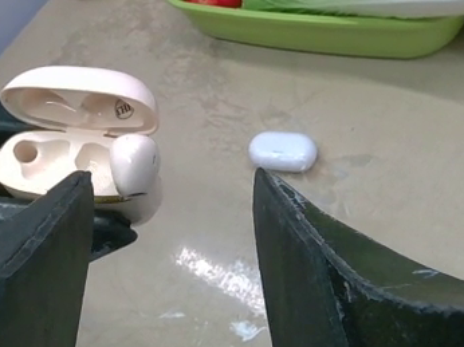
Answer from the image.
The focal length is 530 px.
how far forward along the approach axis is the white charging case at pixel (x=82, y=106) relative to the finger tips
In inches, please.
The white charging case at pixel (x=82, y=106): 1.1 in.
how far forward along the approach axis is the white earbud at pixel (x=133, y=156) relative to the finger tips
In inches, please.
The white earbud at pixel (x=133, y=156): 0.3 in.
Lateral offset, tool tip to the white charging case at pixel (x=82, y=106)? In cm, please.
2.8 cm left to line up with the white charging case at pixel (x=82, y=106).
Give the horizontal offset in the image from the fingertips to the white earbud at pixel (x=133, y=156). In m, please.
Roughly 0.011 m left.
